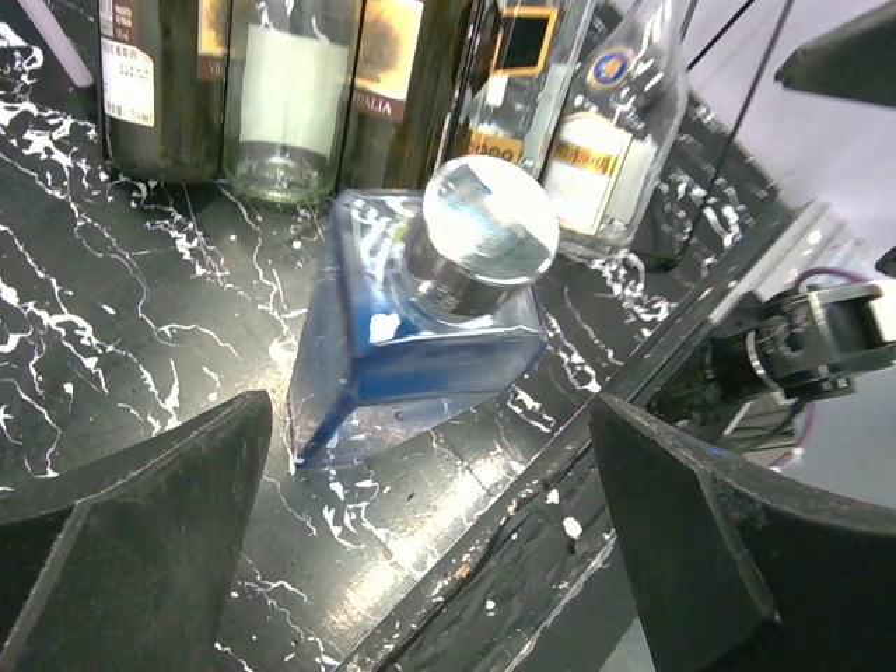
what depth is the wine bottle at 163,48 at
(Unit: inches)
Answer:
Close to 13.3 inches.
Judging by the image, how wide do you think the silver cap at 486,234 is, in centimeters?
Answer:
I'd put it at 3.1 centimeters.
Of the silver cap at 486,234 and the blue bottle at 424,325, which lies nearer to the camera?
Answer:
That would be the silver cap.
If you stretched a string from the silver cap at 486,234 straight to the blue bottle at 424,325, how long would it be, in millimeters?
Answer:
Looks like 32 millimeters.
